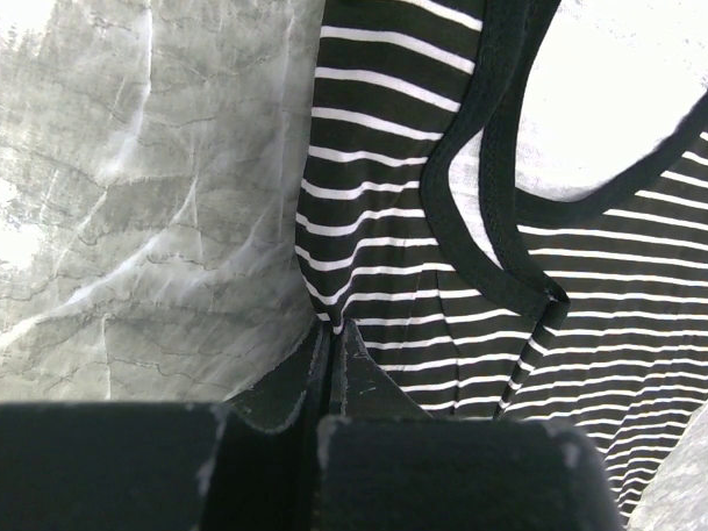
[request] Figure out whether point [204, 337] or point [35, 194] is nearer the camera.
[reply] point [35, 194]
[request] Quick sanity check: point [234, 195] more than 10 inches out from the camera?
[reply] no
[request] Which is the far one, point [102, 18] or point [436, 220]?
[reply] point [436, 220]
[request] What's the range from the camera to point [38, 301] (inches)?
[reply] 4.5 inches
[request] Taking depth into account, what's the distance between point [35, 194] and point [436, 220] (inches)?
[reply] 4.3 inches
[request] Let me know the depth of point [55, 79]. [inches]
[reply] 3.9 inches
